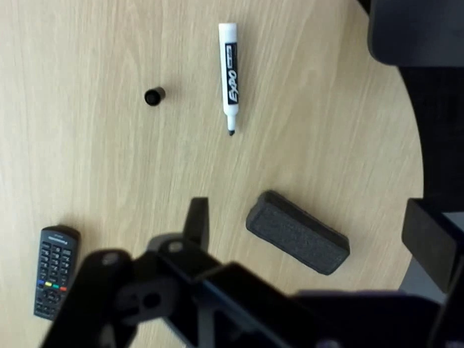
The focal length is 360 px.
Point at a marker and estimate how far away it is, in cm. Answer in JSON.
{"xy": [226, 27], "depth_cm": 37.0}
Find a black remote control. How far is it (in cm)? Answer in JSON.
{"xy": [58, 237], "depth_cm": 48.3}
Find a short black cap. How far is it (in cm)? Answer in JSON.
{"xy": [156, 94], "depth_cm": 39.7}
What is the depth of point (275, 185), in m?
0.45
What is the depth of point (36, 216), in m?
0.51
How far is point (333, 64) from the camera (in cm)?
38.7
